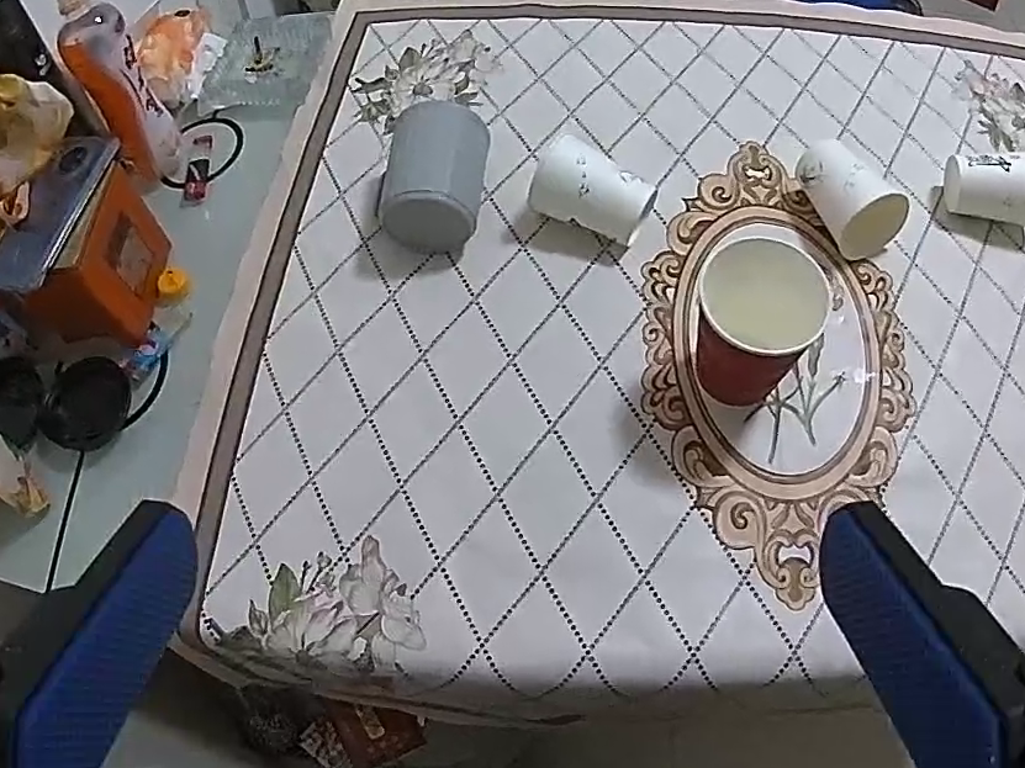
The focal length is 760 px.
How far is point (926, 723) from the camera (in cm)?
7.2
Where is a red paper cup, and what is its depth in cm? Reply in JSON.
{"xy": [761, 290], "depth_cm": 46.3}
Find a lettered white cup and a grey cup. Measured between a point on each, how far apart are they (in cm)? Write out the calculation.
Lettered white cup: pixel (576, 185), depth ~ 58.8 cm
Grey cup: pixel (433, 190), depth ~ 57.4 cm
Gap across the image ~ 11.0 cm
Depth gap = 58.8 - 57.4 = 1.4 cm
Distance = sqrt(gap across the image**2 + depth gap**2) = sqrt(11.0**2 + 1.4**2) = 11.1 cm
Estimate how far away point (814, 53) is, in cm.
74.6
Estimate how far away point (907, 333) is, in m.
0.551
